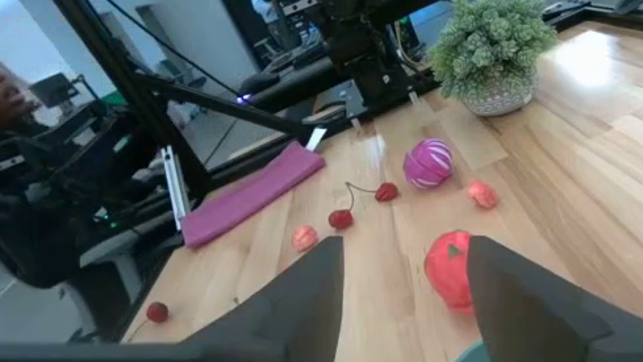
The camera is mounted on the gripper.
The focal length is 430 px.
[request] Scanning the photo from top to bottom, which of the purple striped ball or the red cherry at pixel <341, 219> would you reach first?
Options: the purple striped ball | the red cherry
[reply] the purple striped ball
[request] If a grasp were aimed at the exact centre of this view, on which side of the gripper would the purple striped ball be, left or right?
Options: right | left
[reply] right
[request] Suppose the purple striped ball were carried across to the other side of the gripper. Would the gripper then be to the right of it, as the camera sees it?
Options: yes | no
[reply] yes
